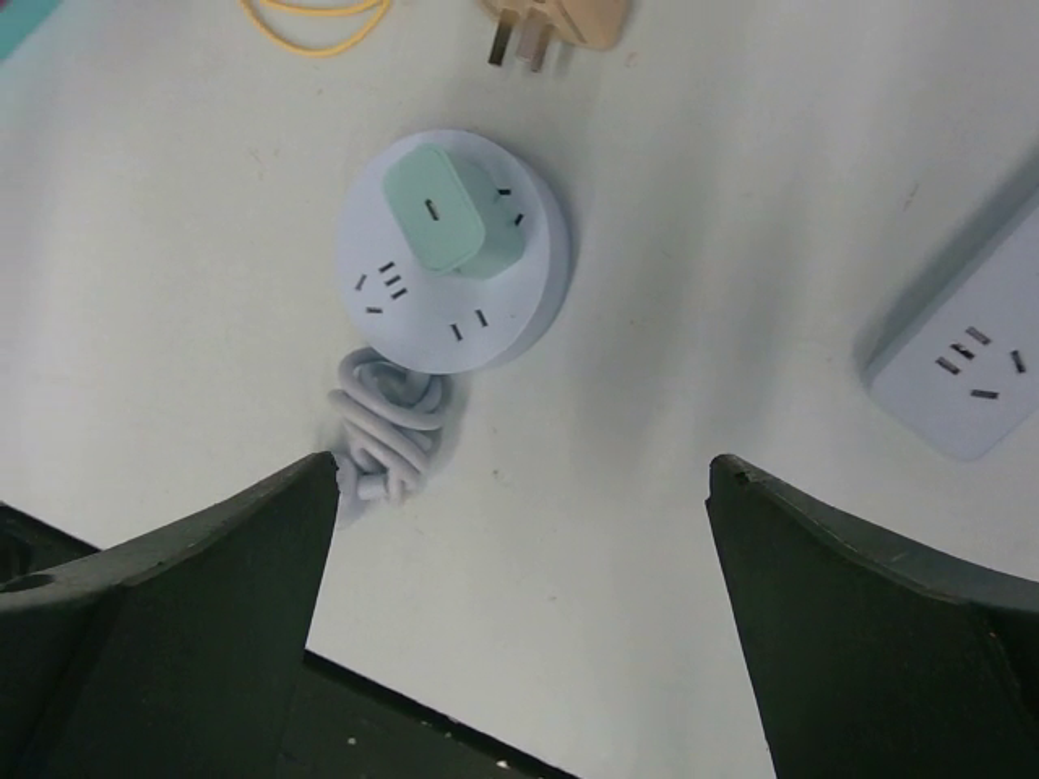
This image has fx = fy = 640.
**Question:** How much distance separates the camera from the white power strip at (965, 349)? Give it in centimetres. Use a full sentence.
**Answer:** Looking through the camera, the white power strip at (965, 349) is about 20 centimetres away.

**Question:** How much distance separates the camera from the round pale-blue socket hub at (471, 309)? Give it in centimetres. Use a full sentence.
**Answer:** Looking through the camera, the round pale-blue socket hub at (471, 309) is about 26 centimetres away.

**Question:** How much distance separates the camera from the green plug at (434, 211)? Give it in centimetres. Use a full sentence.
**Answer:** Looking through the camera, the green plug at (434, 211) is about 22 centimetres away.

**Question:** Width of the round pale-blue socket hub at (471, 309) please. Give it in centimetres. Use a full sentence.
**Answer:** To grasp the round pale-blue socket hub at (471, 309), the gripper must open about 10 centimetres.

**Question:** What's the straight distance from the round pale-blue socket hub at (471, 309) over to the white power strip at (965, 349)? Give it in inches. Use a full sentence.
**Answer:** The vector from the round pale-blue socket hub at (471, 309) to the white power strip at (965, 349) has a length of 7 inches.

